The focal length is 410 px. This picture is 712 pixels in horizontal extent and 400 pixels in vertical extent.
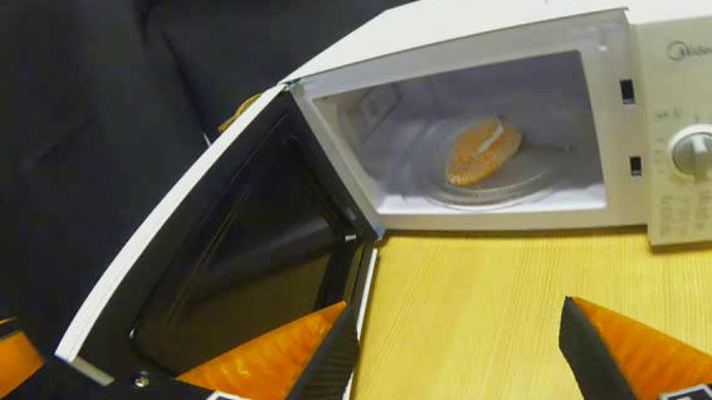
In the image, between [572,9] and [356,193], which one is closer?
[572,9]

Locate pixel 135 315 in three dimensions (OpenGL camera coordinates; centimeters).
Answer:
(-12.5, -7.5, -19.1)

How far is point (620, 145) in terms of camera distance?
0.883ft

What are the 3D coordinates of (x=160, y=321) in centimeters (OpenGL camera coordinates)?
(-11.6, -8.2, -20.6)

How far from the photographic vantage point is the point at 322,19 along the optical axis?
2.306 ft

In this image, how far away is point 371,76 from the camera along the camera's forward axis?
1.074 feet

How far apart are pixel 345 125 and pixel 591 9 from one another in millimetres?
273

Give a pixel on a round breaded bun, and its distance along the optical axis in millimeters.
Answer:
(484,149), 433 millimeters

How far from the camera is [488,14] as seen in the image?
0.954 feet

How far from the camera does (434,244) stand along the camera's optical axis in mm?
457

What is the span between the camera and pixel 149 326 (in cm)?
19.7

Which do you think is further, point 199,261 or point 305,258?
point 305,258

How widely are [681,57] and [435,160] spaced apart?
0.35 metres

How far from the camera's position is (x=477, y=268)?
1.304ft

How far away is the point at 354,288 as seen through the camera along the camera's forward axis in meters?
0.41

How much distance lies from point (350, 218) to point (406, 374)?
0.20 m

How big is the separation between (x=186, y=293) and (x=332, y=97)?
0.26 m

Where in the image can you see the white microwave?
(526,57)

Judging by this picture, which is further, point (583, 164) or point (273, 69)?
point (273, 69)
